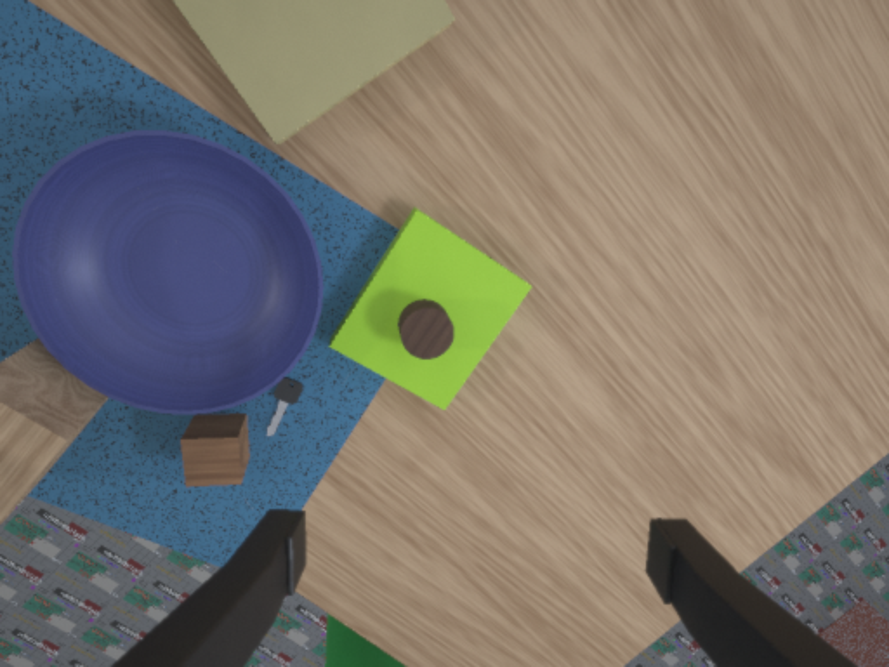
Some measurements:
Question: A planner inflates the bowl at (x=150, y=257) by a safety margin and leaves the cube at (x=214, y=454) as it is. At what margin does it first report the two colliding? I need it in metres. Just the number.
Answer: 0.024

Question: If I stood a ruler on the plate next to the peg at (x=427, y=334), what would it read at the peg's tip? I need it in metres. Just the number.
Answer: 0.025

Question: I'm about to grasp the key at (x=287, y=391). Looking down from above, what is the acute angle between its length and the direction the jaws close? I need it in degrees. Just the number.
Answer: 64

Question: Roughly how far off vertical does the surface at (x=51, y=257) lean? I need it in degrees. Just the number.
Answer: 39

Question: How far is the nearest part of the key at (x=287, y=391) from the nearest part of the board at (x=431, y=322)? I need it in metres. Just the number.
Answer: 0.044

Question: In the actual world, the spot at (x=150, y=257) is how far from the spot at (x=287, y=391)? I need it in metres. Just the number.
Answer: 0.141

